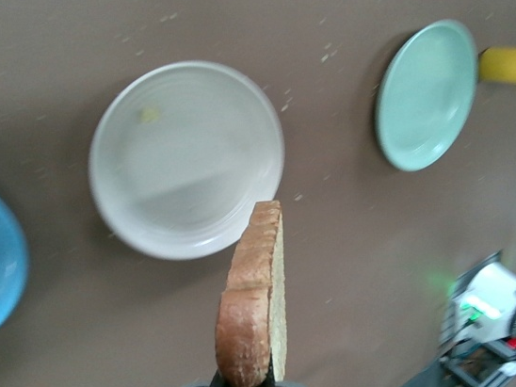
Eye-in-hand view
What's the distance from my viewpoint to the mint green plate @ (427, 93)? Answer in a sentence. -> The camera is 0.52 meters from the mint green plate @ (427, 93).
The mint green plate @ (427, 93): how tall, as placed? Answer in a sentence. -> It stands 0.03 meters high.
